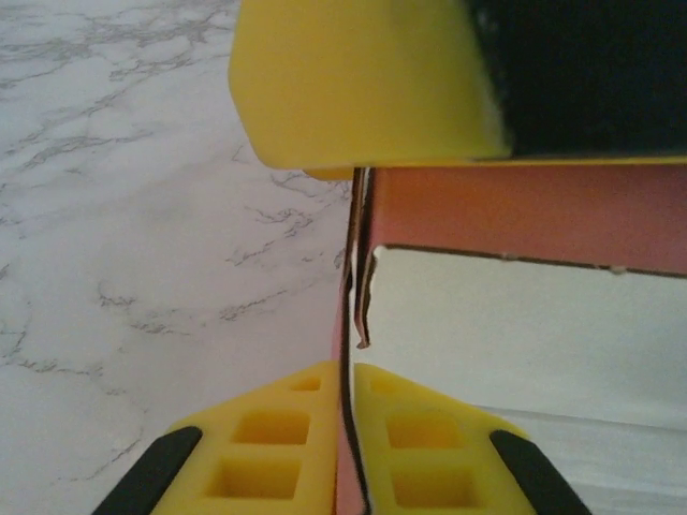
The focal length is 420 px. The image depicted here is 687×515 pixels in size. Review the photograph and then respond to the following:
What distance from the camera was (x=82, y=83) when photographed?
258mm

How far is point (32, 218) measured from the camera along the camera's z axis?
198 mm

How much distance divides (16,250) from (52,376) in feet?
0.219

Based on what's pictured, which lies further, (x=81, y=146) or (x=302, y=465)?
(x=81, y=146)

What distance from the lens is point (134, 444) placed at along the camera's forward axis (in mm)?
148

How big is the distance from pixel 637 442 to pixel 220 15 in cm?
37.0

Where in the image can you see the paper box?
(516,322)

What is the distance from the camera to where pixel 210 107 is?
259 millimetres

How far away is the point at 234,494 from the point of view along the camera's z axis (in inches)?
2.38

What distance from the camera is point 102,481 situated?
14.1 centimetres

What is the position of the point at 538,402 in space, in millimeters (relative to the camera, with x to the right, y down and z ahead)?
(74, 55, 157)

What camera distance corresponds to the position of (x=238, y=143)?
24.4 centimetres

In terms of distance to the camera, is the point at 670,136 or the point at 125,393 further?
the point at 125,393

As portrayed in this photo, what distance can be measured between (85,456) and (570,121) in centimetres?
17.5

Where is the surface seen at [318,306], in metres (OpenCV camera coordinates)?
(-0.011, 0.023, 0.189)

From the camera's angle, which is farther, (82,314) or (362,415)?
(82,314)

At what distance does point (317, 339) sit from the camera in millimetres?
179

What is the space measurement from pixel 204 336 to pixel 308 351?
1.72 inches
